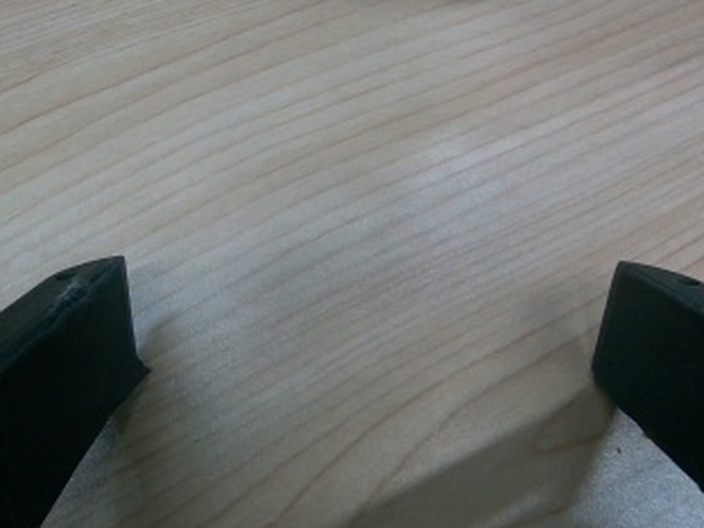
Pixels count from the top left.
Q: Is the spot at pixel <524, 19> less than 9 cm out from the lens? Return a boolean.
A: False
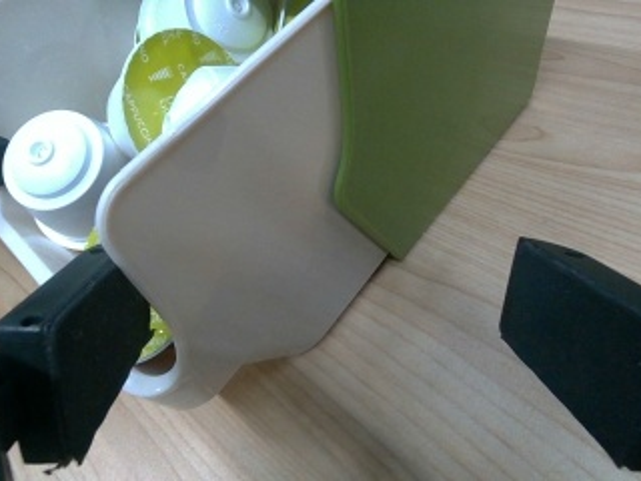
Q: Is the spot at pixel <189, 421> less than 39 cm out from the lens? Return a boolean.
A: True
